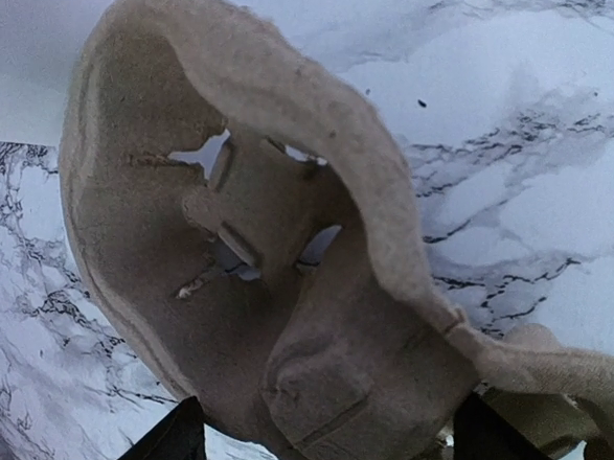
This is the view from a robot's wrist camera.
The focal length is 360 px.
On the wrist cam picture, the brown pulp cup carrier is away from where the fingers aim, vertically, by 3.0 centimeters up.
